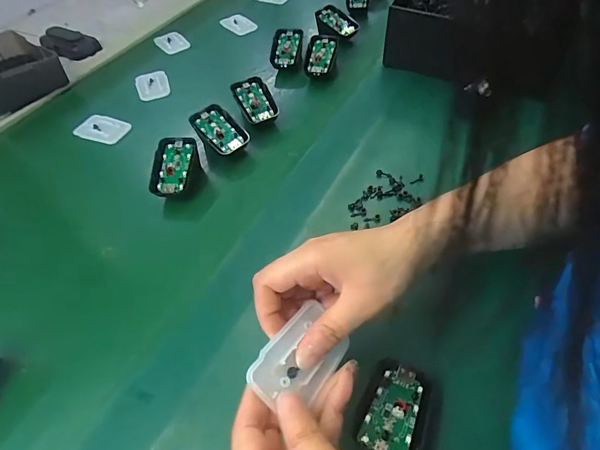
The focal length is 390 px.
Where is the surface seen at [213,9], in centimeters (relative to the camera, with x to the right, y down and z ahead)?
(-15.8, -39.8, 72.2)

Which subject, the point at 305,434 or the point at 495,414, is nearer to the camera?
the point at 305,434

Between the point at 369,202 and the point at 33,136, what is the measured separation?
0.46 meters

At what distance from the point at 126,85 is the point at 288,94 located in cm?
25.0

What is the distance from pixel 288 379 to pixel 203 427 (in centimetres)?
10.7

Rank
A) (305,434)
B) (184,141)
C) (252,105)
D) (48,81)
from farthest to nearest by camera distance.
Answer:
(48,81) → (252,105) → (184,141) → (305,434)

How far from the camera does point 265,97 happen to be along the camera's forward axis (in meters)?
0.50

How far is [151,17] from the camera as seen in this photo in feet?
2.46

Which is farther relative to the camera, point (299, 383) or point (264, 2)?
point (264, 2)

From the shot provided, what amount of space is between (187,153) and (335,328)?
28.6 centimetres

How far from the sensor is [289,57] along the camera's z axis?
22.65 inches

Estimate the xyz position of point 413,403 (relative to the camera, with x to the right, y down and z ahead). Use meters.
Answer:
(0.080, 0.125, 0.274)

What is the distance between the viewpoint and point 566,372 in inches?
7.75

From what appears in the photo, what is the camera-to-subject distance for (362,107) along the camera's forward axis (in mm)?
529

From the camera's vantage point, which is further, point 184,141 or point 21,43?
point 21,43

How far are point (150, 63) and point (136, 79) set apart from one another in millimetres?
49

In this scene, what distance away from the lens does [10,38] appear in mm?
615

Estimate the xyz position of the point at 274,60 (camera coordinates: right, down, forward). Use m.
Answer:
(-0.037, -0.243, 0.575)

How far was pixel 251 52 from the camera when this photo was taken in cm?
69.4

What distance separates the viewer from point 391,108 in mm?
517

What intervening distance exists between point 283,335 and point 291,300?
30 mm

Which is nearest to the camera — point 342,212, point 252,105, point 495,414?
point 495,414

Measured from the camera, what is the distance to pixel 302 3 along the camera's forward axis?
0.78 m
